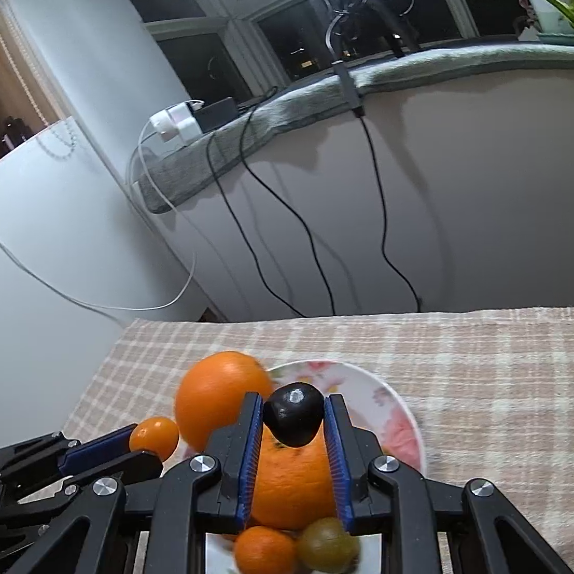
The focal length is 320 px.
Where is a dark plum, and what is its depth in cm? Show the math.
Position in the image: (294, 421)
Opposite edges: (279, 442), (308, 383)
Size in pixels = sqrt((308 - 279)^2 + (442 - 383)^2) = 66 px
Actual size ≈ 2.7 cm
Distance from the camera = focal length * actual size / size in pixels = 320 * 2.7 / 66 = 13.1 cm
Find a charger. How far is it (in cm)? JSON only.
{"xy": [176, 122], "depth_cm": 39.9}
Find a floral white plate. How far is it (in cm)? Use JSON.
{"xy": [396, 410], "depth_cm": 18.1}
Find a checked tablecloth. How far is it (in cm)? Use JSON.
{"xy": [547, 410], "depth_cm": 15.4}
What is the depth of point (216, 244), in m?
0.560
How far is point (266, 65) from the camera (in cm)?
85.8
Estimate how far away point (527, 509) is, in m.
0.122
